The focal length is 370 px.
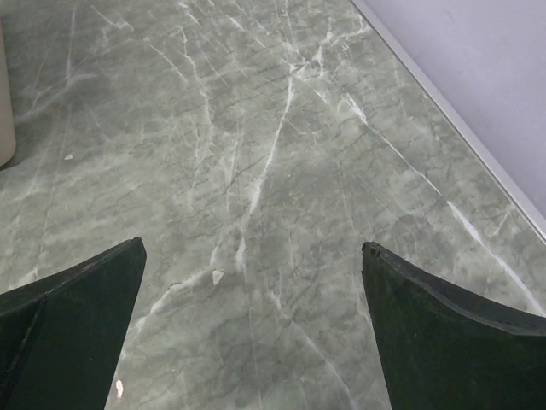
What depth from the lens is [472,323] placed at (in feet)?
0.23

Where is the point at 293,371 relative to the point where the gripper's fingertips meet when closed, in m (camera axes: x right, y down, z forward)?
(0.020, 0.067, 0.040)

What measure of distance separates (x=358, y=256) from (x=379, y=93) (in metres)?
0.14

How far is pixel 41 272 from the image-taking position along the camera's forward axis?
8.19 inches

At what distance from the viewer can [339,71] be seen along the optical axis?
0.984ft

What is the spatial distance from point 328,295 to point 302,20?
0.25m

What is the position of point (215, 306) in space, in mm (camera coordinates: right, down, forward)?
(-32, 56, 204)

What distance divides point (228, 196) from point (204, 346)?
0.09 meters

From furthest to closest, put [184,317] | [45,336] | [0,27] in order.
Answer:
[0,27], [184,317], [45,336]

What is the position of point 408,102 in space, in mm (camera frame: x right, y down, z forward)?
(104, -79, 286)

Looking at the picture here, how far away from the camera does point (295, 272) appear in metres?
0.21

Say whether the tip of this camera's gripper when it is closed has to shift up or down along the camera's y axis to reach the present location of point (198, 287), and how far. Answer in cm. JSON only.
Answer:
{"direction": "down", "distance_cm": 2.8}

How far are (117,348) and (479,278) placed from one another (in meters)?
0.20

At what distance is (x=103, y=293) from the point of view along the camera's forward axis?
111 millimetres

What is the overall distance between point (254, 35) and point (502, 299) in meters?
0.27

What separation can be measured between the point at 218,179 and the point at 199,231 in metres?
0.04

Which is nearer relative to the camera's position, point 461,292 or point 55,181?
point 461,292

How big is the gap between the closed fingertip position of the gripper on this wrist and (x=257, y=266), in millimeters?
69

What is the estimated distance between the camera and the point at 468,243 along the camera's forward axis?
0.23m

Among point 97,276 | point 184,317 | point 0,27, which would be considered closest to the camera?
point 97,276

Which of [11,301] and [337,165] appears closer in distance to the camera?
[11,301]

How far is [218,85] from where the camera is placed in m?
0.29

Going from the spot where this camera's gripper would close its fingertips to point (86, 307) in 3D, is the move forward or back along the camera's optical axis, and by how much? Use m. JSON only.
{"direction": "back", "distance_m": 0.048}

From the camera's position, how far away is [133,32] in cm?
31.3

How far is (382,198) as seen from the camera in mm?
243

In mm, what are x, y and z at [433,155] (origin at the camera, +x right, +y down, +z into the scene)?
(113, -34, 262)

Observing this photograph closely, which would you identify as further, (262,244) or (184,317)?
(262,244)
